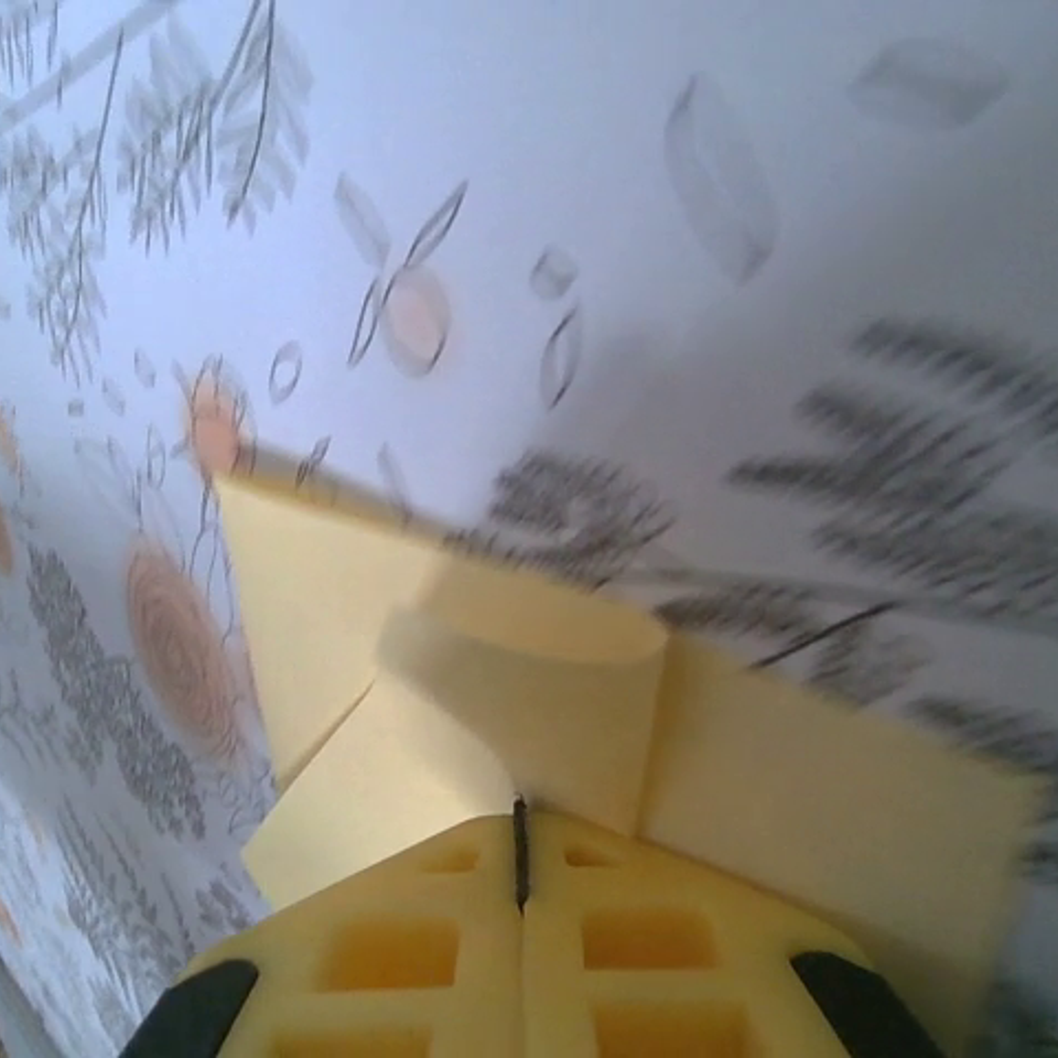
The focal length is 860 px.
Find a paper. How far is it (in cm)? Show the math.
Position in the image: (836, 805)
Edge pixels: (649, 775), (1010, 922)
Size in pixels = sqrt((1010 - 649)^2 + (922 - 775)^2) = 390 px
Actual size ≈ 3.0 cm
Distance from the camera = focal length * actual size / size in pixels = 860 * 3.0 / 390 = 6.6 cm
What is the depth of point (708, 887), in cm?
7.2
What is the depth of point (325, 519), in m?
0.103
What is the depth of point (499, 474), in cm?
8.2
